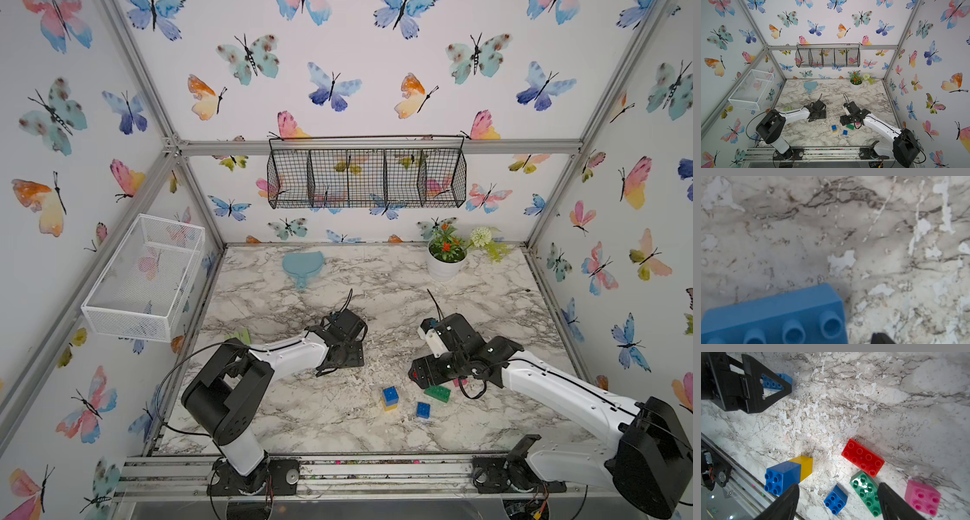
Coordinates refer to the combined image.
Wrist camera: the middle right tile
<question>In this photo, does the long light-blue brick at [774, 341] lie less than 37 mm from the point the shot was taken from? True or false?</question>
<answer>False.</answer>
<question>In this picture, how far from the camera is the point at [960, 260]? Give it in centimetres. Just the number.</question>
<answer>13.9</answer>
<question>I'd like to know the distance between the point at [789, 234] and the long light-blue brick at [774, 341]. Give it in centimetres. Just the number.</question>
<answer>4.6</answer>
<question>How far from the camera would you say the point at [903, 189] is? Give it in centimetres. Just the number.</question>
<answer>11.6</answer>
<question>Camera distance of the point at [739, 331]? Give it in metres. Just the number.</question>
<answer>0.078</answer>
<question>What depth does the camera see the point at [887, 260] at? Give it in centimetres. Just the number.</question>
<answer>12.3</answer>
